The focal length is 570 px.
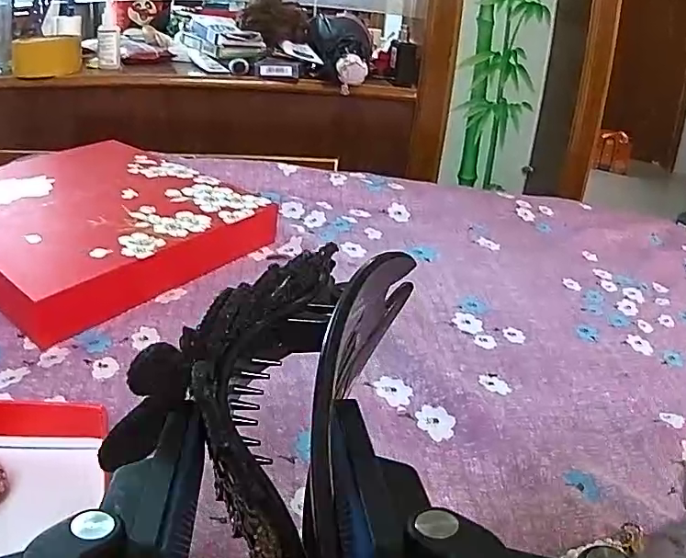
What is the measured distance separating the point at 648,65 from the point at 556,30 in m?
4.008

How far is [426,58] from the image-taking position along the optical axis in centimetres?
74.8

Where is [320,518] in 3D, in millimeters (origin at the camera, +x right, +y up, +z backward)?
(-3, -43, -94)

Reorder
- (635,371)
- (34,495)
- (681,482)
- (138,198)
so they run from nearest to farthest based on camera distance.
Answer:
1. (34,495)
2. (681,482)
3. (635,371)
4. (138,198)

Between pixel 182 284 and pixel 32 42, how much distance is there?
1.723 ft

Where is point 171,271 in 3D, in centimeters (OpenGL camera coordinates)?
(-12.1, 0.5, -38.7)

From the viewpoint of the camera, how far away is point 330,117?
0.759 m

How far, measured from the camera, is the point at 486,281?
0.477 m

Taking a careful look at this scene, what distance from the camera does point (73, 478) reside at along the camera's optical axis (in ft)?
0.738

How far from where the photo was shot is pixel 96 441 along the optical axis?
9.53 inches

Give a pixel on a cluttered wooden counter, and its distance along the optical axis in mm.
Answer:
(106, 88), 694 mm

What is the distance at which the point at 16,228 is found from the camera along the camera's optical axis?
0.361 m

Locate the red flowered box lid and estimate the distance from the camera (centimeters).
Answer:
(96,231), 38.1 centimeters

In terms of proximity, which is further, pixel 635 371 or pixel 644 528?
pixel 635 371

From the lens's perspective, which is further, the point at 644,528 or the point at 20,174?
the point at 20,174

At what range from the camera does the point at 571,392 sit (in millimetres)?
351

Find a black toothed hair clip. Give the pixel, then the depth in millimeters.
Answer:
(271, 355), 125 millimeters

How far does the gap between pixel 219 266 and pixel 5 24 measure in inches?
23.27

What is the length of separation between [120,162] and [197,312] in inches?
8.74

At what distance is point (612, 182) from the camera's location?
12.084 ft
